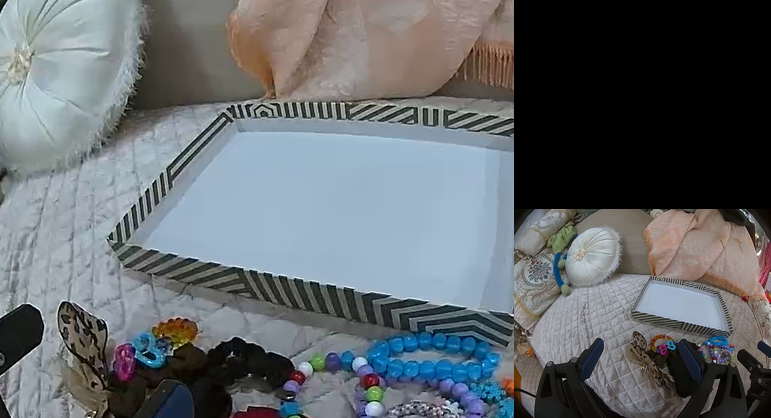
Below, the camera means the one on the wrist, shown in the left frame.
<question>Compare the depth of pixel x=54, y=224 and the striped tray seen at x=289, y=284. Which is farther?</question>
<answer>pixel x=54, y=224</answer>
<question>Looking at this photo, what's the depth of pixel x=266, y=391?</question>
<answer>24.3 centimetres</answer>
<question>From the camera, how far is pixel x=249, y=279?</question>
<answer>28.1 centimetres</answer>
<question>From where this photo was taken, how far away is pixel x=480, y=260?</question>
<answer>26.6 centimetres</answer>
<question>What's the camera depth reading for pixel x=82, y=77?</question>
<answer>55.4 centimetres</answer>
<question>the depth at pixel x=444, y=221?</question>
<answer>30.4 centimetres</answer>
